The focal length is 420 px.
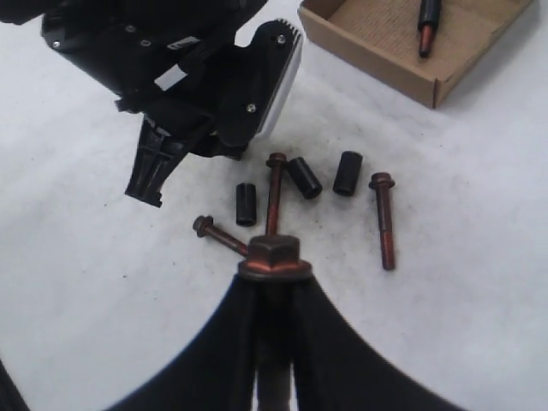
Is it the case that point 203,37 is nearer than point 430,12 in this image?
Yes

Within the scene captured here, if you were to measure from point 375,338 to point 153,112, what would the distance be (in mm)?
217

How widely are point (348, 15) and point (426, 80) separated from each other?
0.137m

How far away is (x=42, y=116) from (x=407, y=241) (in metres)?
0.422

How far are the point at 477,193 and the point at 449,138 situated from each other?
0.171 feet

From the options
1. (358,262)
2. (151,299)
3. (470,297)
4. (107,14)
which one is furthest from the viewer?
(151,299)

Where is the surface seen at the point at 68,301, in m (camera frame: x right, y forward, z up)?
(-0.185, 0.379, -0.104)

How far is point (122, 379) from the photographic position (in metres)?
0.337

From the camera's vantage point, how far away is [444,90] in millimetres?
340

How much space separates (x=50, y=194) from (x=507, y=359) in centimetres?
42.7

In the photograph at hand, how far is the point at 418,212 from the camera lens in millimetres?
328

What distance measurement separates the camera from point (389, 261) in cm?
31.3

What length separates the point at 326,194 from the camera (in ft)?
1.162

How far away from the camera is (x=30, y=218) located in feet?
1.409

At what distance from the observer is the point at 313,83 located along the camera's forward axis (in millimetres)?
403

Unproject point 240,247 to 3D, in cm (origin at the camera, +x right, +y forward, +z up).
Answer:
(-2.8, 34.7, -5.1)

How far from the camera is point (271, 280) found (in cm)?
10.3

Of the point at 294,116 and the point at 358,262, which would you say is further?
the point at 294,116

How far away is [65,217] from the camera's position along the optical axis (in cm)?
41.8

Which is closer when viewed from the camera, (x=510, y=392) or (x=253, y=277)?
(x=253, y=277)

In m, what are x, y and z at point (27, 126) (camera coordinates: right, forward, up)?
(-0.283, 0.485, 0.068)

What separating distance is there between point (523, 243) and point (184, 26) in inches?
10.55

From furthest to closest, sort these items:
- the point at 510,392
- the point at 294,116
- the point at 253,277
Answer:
the point at 294,116, the point at 510,392, the point at 253,277
